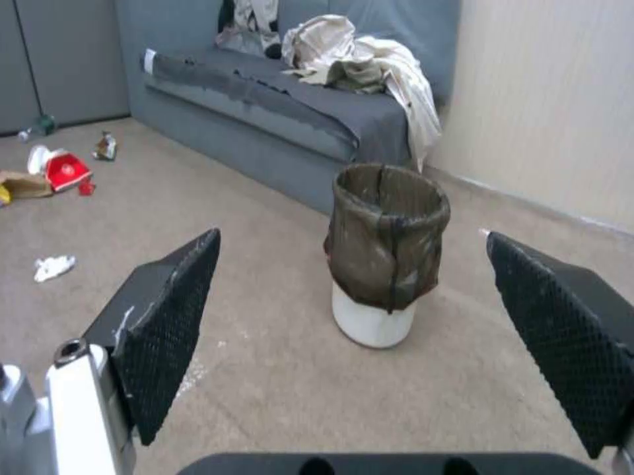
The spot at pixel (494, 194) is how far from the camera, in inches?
57.6 in
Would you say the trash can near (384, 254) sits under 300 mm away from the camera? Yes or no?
no
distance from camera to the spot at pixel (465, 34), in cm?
141.4 cm
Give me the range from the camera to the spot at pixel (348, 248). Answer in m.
0.649 m
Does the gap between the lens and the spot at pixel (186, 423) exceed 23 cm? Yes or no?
yes
